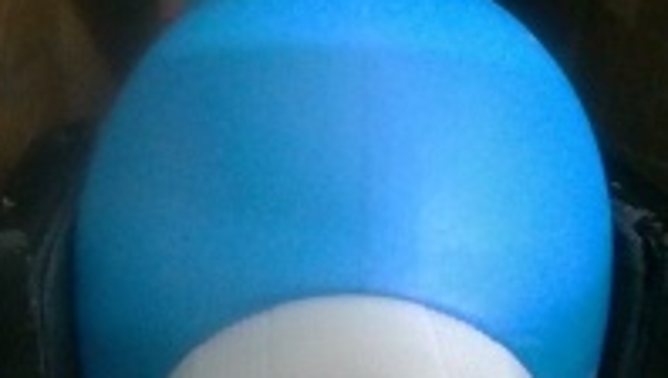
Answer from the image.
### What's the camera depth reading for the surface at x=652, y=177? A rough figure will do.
approximately 93mm

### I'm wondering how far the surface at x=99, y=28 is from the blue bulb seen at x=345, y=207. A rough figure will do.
approximately 101mm

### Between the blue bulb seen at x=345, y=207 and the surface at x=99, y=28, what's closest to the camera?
the blue bulb seen at x=345, y=207

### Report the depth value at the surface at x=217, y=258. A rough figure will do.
approximately 68mm

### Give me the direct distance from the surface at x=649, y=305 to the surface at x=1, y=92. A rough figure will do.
approximately 84mm

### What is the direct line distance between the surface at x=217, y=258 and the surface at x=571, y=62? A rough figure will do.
approximately 96mm

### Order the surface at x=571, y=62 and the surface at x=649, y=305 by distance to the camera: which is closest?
the surface at x=649, y=305

